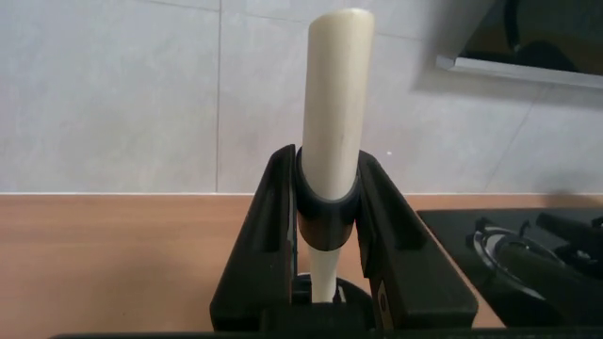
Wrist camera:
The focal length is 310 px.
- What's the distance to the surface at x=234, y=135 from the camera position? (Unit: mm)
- 688 mm
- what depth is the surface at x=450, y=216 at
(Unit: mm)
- 753 mm
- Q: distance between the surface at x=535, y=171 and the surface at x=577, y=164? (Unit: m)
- 0.152 m
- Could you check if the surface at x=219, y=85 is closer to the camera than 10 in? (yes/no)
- no
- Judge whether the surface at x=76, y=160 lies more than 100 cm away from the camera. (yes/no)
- no
